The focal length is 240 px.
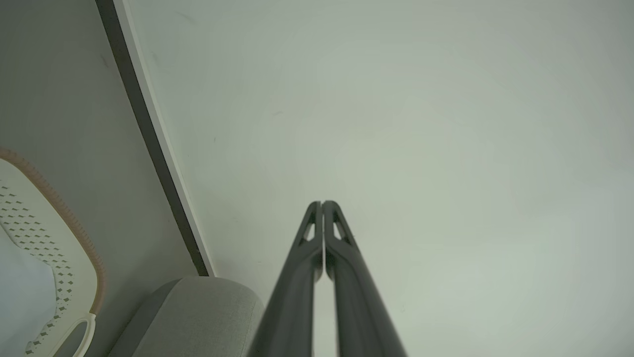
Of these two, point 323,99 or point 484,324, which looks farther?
point 484,324

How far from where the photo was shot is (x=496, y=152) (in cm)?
64.6

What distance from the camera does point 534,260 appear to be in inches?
33.07

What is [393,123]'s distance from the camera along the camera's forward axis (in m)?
0.617

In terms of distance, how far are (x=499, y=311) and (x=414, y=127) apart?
3.084 ft

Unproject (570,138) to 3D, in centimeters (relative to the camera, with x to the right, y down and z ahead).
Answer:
(67.5, -13.6, 61.2)

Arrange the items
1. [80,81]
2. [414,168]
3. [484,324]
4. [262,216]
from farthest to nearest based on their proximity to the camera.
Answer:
[484,324] → [262,216] → [414,168] → [80,81]

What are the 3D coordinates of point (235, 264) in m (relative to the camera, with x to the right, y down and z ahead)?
(-0.307, 0.280, 0.906)

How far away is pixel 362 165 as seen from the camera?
68.0 centimetres

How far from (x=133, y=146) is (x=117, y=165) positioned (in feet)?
0.242

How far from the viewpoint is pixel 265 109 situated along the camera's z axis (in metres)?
0.608

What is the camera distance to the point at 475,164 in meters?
0.667

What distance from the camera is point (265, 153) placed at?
670 millimetres

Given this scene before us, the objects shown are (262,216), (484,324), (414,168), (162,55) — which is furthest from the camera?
(484,324)

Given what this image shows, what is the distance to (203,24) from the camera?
0.514 metres

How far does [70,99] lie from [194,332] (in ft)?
1.826

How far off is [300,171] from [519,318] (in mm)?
1174

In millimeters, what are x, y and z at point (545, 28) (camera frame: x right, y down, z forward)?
(494, -351, 492)

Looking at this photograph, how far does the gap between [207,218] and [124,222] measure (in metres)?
0.236

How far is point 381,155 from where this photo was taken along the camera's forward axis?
0.665 metres

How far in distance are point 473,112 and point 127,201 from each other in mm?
901

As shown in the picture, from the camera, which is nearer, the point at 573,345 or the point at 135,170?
the point at 135,170
